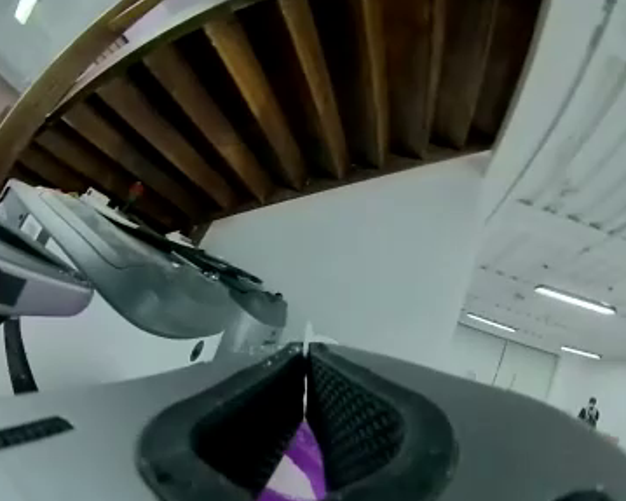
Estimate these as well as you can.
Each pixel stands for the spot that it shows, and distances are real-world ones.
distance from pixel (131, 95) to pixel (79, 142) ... 56 cm.
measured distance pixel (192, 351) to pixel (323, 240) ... 120 cm.
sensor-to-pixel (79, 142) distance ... 112 cm.
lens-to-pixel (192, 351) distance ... 55 cm.
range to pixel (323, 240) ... 166 cm.
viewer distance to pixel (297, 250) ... 169 cm.
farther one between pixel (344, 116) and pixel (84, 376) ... Pixel (344, 116).
